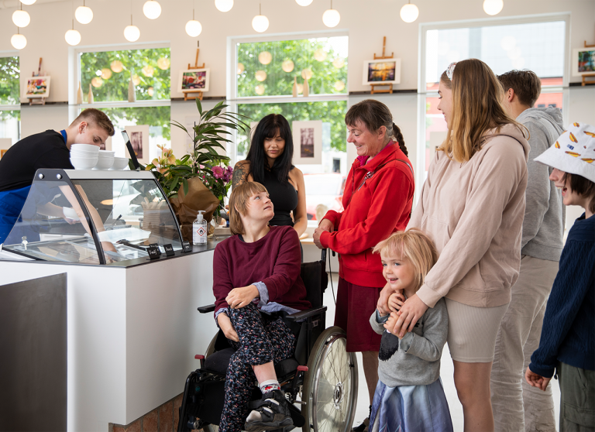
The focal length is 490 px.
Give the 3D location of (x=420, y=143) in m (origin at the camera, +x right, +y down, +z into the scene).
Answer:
(1.59, -0.94, 6.38)

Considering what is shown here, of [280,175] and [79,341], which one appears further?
[280,175]

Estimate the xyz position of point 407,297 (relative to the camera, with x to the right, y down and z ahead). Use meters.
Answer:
(0.37, 0.28, 1.66)

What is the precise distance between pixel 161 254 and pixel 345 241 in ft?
2.73

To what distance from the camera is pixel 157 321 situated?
2094mm

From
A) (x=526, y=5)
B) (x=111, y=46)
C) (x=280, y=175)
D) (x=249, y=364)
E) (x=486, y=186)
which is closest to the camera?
(x=486, y=186)

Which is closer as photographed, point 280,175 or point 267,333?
point 267,333

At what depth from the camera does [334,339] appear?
211 cm

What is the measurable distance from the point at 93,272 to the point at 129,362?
378 millimetres

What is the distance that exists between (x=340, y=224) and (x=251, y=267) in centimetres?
44

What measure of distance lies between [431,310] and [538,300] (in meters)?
0.72

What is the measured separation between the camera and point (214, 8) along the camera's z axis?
677 cm

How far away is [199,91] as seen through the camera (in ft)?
22.5

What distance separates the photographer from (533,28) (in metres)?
5.91

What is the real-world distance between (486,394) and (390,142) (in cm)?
109

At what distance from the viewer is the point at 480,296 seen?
4.90 ft

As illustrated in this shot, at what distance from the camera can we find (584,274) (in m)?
1.27

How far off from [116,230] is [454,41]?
539 cm

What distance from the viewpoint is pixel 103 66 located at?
24.7 feet

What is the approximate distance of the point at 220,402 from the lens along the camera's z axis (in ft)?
6.20

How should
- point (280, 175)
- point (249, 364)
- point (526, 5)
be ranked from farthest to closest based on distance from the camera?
point (526, 5) → point (280, 175) → point (249, 364)

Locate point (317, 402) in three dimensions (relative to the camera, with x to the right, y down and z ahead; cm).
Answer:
(8, 77, 202)

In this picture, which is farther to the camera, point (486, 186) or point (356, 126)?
point (356, 126)
